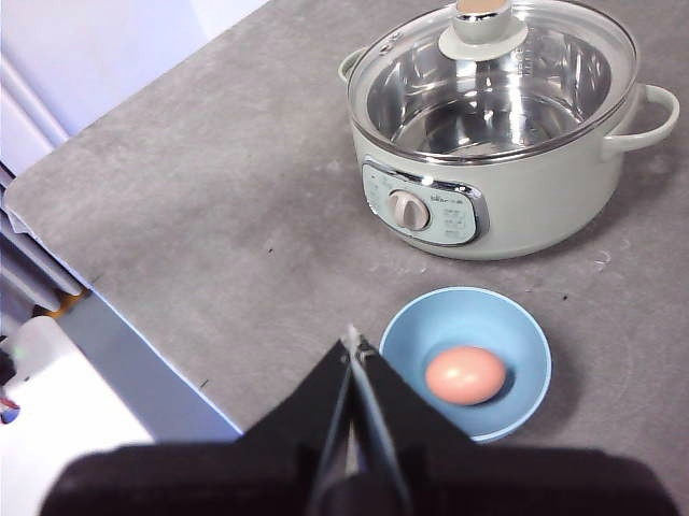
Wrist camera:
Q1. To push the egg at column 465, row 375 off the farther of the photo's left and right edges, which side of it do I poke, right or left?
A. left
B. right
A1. B. right

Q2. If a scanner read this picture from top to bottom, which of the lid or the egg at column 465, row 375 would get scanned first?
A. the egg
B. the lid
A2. B. the lid

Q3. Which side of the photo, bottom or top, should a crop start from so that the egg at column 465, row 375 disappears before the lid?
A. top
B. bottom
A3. B. bottom

